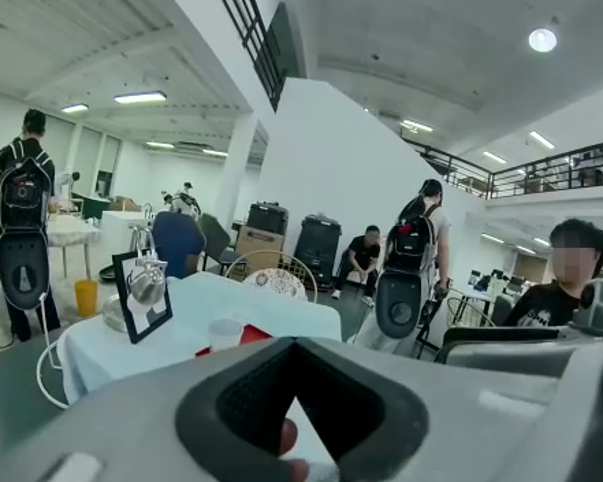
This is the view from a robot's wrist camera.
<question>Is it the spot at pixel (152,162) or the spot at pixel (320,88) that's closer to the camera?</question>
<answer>The spot at pixel (320,88), by the look of it.</answer>
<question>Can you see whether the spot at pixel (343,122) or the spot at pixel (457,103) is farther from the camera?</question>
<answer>The more distant is the spot at pixel (457,103).</answer>
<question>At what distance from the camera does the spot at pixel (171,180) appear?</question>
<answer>The camera is 453 cm from the spot at pixel (171,180).</answer>
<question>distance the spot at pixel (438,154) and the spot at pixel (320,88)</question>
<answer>The distance is about 327 cm.</answer>
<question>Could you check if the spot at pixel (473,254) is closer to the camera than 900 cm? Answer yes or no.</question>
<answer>yes</answer>
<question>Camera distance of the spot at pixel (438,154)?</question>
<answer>435 cm, roughly.</answer>
